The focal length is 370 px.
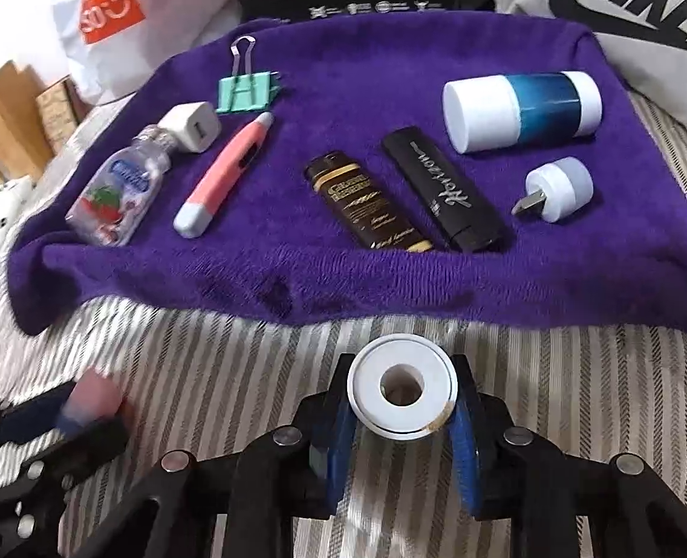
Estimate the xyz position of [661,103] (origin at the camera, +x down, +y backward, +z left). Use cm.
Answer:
(-11.6, -15.5, -20.1)

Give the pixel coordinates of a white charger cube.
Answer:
[193, 126]

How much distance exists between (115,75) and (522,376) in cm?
44.0

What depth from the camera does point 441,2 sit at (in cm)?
25.0

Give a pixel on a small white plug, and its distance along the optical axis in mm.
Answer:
[559, 190], 122 mm

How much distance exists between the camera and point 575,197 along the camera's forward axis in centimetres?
12.1

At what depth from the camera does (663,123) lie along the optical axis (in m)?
0.159

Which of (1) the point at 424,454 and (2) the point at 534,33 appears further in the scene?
(2) the point at 534,33

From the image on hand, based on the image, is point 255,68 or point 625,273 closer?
point 625,273

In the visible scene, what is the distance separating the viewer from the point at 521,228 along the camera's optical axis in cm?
13.9

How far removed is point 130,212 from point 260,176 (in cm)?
7.9

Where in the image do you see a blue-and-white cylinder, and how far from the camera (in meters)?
[522,111], 0.138 meters

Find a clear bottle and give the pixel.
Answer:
(117, 193)

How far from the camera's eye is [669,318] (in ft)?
0.310

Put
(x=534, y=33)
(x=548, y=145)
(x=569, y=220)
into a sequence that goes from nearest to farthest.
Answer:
(x=569, y=220), (x=548, y=145), (x=534, y=33)

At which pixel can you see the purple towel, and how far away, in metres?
(371, 60), 0.228 metres

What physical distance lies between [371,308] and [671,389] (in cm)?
12.0

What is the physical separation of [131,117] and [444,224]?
24.8 centimetres

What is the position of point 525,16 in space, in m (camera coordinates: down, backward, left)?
(-0.177, -0.180, -0.114)

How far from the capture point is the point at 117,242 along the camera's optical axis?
0.177m

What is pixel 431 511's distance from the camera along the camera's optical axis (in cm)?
10.1

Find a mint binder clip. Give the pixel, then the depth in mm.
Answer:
(247, 93), 222 mm

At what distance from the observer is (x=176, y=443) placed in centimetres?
13.2
